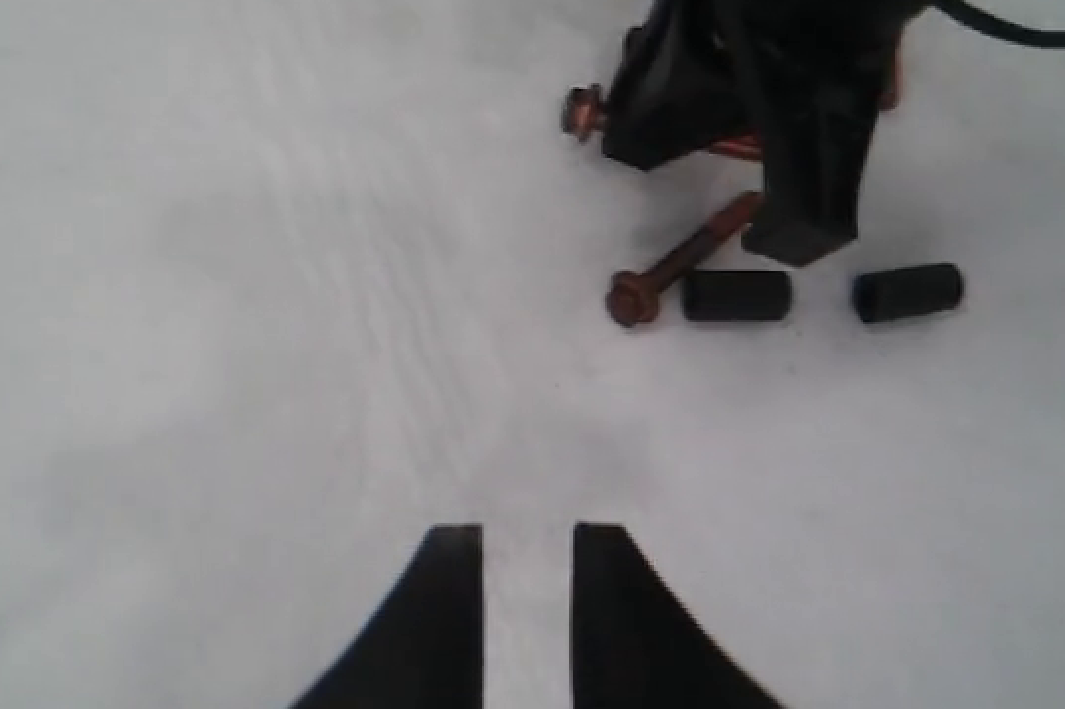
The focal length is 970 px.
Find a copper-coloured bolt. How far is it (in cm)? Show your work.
Pixel: (583, 115)
Opposite edges: (583, 89), (583, 143)
Size in pixels = 143 - 89 = 54 px
Actual size ≈ 1.9 cm
Distance = focal length · actual size / size in pixels = 970 · 1.9 / 54 = 34.1 cm
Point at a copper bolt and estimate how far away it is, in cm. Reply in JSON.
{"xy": [631, 301], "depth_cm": 32.0}
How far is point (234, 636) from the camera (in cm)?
27.3
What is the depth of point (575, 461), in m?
0.309
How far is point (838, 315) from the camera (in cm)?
34.5
